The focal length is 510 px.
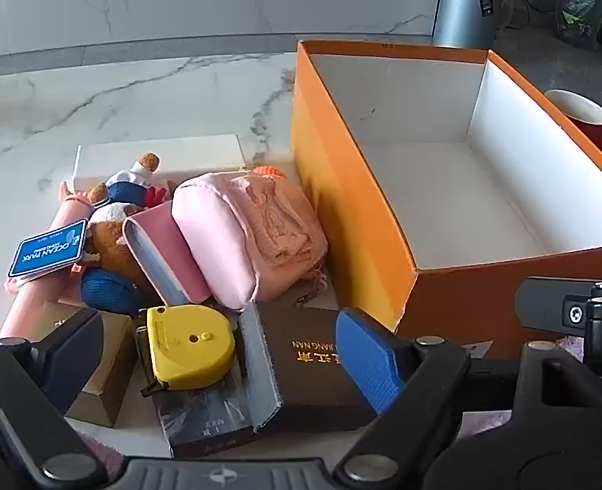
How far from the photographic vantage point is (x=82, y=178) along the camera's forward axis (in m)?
0.398

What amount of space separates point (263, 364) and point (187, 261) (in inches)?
3.27

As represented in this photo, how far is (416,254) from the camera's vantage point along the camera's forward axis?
414mm

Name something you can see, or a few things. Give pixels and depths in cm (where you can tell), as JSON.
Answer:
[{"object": "gold box", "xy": [108, 379]}, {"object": "pink pouch", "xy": [249, 238], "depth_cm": 30.1}, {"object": "empty orange box", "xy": [359, 190], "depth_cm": 30.7}, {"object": "blue tag", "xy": [49, 252], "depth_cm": 30.5}, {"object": "yellow tape measure", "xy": [190, 345], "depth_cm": 27.8}, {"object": "plush toy", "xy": [121, 190], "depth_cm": 35.6}]

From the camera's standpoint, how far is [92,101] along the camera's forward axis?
549 mm

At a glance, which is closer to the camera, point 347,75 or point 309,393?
point 309,393

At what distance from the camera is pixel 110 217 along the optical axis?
0.321 meters

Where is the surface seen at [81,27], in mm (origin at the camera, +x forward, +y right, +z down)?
(1561, -756, -757)

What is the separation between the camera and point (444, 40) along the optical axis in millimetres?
1796

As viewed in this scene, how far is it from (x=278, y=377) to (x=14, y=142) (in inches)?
15.90

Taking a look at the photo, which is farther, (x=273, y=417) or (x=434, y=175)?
(x=434, y=175)

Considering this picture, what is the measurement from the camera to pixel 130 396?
0.959ft

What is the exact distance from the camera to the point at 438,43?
182.8 cm

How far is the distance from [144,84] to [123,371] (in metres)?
0.423

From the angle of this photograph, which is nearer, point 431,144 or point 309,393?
point 309,393

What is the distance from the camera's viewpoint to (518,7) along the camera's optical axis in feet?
7.191

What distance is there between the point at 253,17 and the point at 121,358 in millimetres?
1702

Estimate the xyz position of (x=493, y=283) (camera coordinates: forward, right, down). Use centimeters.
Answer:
(25.8, 10.2, 2.2)
